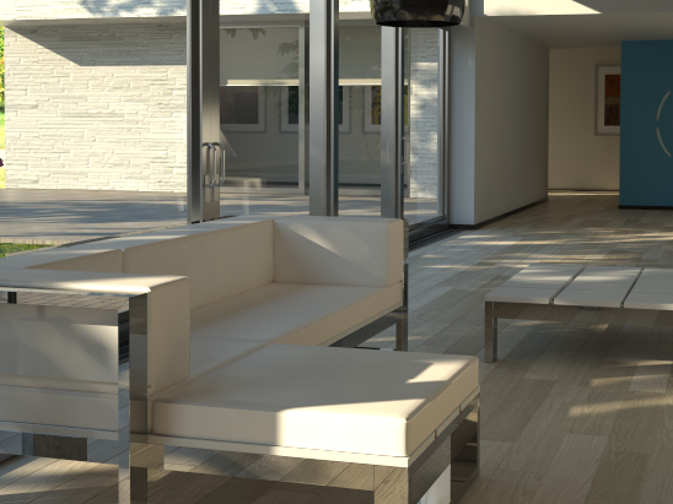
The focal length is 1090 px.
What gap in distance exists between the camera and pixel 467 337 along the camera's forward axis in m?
5.51

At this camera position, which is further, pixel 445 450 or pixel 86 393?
pixel 445 450

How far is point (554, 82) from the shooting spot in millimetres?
17852

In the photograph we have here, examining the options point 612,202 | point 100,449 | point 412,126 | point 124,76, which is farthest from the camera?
point 612,202

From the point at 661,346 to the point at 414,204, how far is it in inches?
200

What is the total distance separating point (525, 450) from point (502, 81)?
918 centimetres

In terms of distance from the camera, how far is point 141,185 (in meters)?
5.20

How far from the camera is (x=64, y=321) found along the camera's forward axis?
2.91 m

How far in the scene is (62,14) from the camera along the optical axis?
4529mm

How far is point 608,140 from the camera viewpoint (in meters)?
17.7

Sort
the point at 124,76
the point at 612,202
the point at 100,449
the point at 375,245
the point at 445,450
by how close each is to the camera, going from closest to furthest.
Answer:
the point at 100,449 < the point at 445,450 < the point at 375,245 < the point at 124,76 < the point at 612,202

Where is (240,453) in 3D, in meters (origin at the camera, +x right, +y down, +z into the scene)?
(-0.23, 0.49, 2.77)

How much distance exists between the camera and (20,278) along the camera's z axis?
3.00m

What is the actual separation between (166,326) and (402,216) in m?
6.53

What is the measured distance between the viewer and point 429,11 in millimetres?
3038

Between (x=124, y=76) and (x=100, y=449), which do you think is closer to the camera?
(x=100, y=449)

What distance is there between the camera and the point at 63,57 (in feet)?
14.9

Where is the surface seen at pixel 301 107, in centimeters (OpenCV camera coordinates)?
(-22, -93, 699)

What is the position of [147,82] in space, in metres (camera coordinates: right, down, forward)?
(-0.89, -0.80, 5.20)

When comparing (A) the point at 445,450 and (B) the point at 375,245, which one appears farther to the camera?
(B) the point at 375,245

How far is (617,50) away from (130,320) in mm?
15944

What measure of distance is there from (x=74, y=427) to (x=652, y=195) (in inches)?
470

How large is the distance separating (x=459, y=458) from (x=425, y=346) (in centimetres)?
196
